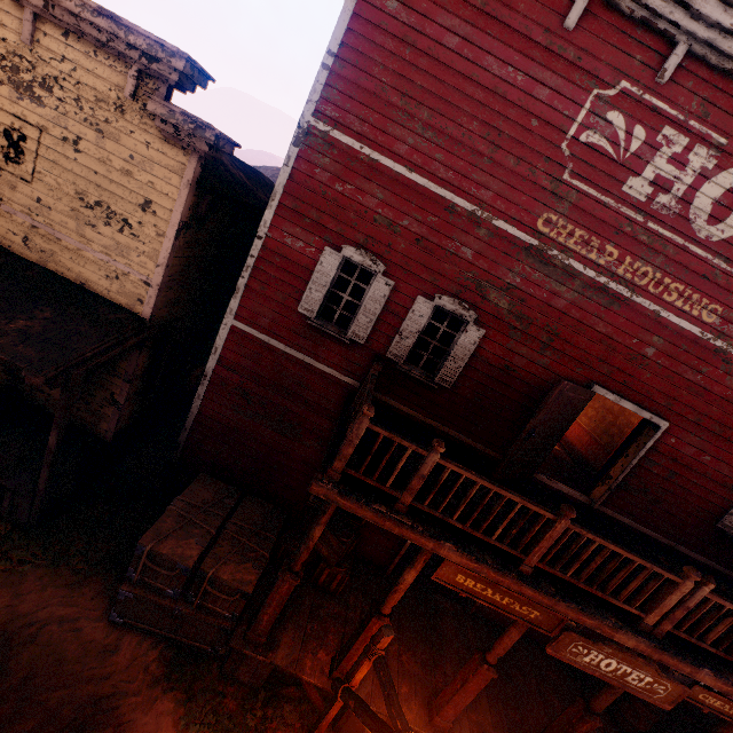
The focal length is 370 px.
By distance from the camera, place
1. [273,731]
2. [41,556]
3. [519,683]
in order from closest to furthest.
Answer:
[273,731] → [41,556] → [519,683]

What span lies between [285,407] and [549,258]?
6016mm

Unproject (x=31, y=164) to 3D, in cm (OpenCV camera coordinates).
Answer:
(-636, -384, 696)

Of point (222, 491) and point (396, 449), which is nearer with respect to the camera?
point (396, 449)

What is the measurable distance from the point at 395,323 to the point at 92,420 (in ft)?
24.0

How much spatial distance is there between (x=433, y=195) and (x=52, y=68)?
23.3ft

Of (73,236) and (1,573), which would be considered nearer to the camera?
(1,573)

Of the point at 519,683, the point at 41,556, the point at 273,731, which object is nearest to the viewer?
the point at 273,731

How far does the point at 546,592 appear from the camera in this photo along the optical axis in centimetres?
484

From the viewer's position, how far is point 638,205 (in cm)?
635

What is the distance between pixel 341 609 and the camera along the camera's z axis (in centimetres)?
761

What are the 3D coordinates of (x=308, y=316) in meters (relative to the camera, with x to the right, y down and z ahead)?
(-1.17, -1.01, 7.42)

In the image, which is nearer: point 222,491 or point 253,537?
point 253,537

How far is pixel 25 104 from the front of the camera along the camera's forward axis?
6652mm

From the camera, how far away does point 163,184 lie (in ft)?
22.5

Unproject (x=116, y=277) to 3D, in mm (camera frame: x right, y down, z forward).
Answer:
(-5076, -1800, 7434)

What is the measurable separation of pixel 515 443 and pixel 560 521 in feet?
6.64

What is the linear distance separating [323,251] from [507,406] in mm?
4844

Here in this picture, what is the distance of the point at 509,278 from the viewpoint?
6875 millimetres

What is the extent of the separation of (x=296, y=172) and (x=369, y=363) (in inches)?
151

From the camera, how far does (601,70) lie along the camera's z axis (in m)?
5.86

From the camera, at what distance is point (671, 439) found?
7.49m

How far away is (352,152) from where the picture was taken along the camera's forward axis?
6500 millimetres
